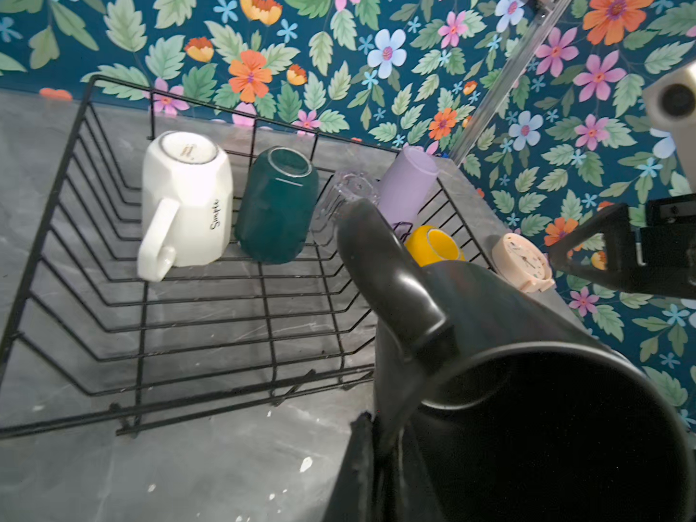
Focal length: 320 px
(1) If this image were projected onto a see-through screen, is the white mug on the left or right for viewers on the projector's side?
Solution: left
(2) For a narrow frame that holds only half the photo, right or left, which half should go in so the white mug is excluded?
Solution: right
